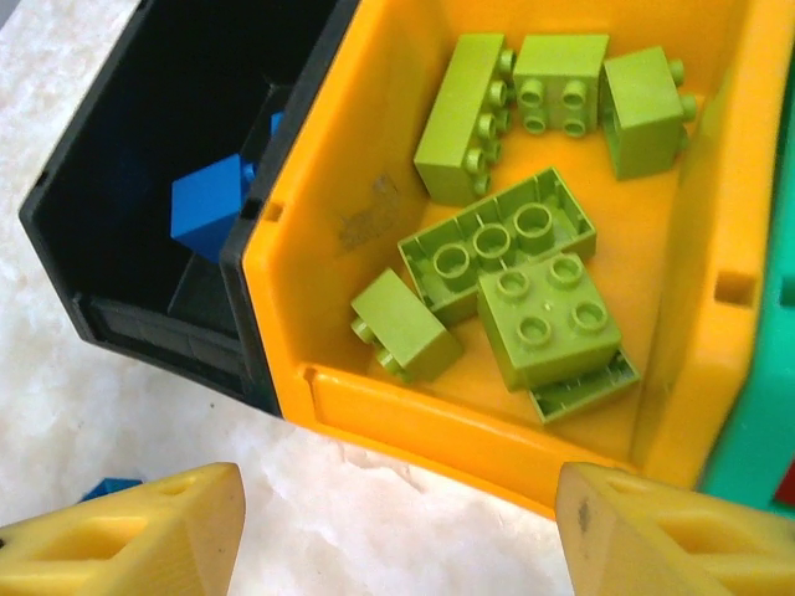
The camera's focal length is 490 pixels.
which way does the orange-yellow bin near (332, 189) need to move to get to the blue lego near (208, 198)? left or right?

left

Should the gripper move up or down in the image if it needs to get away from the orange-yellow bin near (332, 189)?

down

